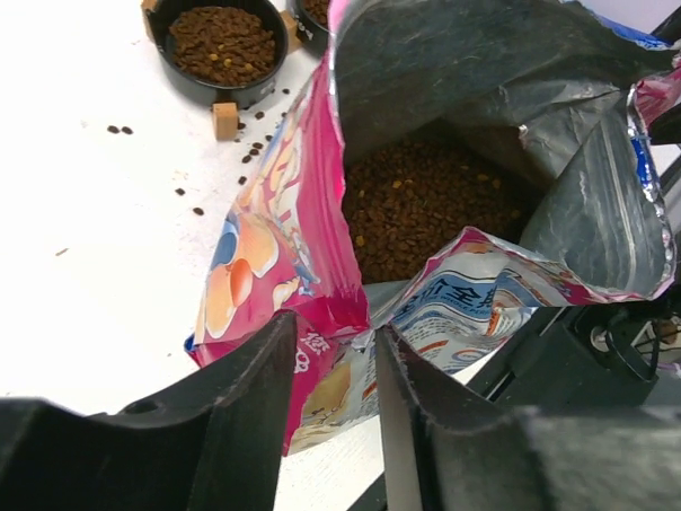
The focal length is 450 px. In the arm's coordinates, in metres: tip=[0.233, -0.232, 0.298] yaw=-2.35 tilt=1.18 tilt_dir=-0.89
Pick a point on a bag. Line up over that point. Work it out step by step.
Bag: pixel (524, 84)
Spot straight below the gripper: (263, 373)
Gap right in the picture ≈ 0.112 m
Gap up in the picture ≈ 0.146 m
Picture right, in the arm's axes = (cos(yaw), sin(yaw)) = (cos(-2.35), sin(-2.35)) = (-0.703, -0.711)
Picture up, in the arm's axes = (-sin(yaw), cos(yaw)) = (0.711, -0.703)
Move = gap right × picture right + gap up × picture up = 0.112 × (-0.703, -0.711) + 0.146 × (0.711, -0.703) = (0.025, -0.182) m
Goal = tip + move = (0.233, -0.232) + (0.025, -0.182) = (0.258, -0.414) m
Distance to move = √(0.025² + (-0.182)²) = 0.184 m
Lined up already (within 0.02 m)? 0.184 ≥ 0.02, so no
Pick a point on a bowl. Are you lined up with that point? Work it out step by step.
Bowl: pixel (206, 93)
Spot straight below the gripper: (263, 373)
Gap right in the picture ≈ -0.075 m
Gap up in the picture ≈ 0.252 m
Picture right, in the arm's axes = (cos(yaw), sin(yaw)) = (cos(-2.35), sin(-2.35)) = (-0.703, -0.711)
Picture up, in the arm's axes = (-sin(yaw), cos(yaw)) = (0.711, -0.703)
Move = gap right × picture right + gap up × picture up = -0.075 × (-0.703, -0.711) + 0.252 × (0.711, -0.703) = (0.232, -0.124) m
Goal = tip + move = (0.233, -0.232) + (0.232, -0.124) = (0.465, -0.356) m
Distance to move = √(0.232² + (-0.124)²) = 0.263 m
Lined up (within 0.02 m)? 0.263 ≥ 0.02, so no
